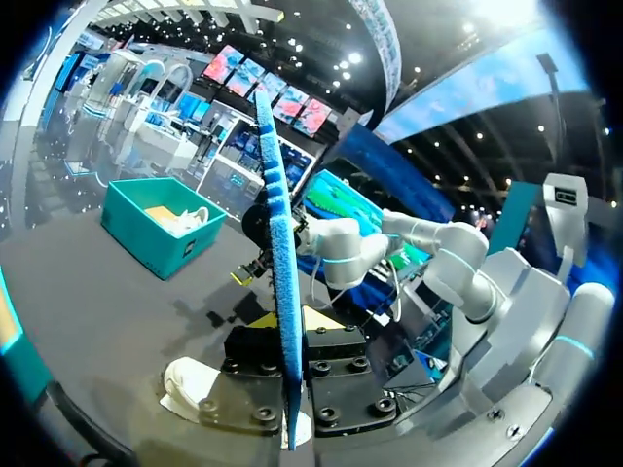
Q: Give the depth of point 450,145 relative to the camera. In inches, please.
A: 151.8 inches
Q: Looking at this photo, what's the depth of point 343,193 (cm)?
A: 245.1 centimeters
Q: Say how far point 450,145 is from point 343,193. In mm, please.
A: 3847 millimeters
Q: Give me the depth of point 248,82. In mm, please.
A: 5015 millimeters
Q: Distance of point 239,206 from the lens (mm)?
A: 4815 millimeters
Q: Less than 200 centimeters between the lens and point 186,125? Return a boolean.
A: False
